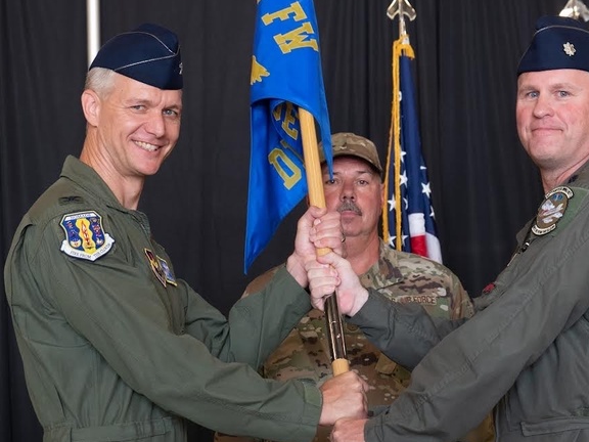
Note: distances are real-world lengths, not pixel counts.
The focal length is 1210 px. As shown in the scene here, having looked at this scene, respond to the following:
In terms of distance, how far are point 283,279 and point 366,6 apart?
6.30 feet

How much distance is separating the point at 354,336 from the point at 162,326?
0.92 m

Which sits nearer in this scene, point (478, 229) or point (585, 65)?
point (585, 65)

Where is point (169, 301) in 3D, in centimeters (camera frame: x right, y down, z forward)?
(-29, 19, 283)

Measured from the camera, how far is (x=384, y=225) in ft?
13.9

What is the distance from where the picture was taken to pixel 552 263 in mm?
2573

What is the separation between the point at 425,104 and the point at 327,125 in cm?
172

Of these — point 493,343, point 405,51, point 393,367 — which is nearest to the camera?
point 493,343

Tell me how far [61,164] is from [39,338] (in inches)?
81.5

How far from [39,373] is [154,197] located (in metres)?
1.99

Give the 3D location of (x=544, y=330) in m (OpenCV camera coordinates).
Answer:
(0.53, 0.23, 2.55)

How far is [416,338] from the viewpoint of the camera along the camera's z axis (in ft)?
9.81

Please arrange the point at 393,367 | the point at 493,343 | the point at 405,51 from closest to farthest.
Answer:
the point at 493,343
the point at 393,367
the point at 405,51

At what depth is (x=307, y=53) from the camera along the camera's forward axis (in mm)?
2893

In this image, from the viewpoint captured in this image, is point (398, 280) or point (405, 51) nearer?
point (398, 280)

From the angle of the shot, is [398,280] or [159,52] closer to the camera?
[159,52]

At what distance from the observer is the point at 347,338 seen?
3.39 metres

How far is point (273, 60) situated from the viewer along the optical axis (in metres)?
2.90

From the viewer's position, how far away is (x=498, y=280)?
2.73 meters

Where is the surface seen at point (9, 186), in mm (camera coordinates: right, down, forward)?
(-1062, -128, 4575)

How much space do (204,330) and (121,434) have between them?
546 mm

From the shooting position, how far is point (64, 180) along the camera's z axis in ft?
9.13

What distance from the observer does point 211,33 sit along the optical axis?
466 cm
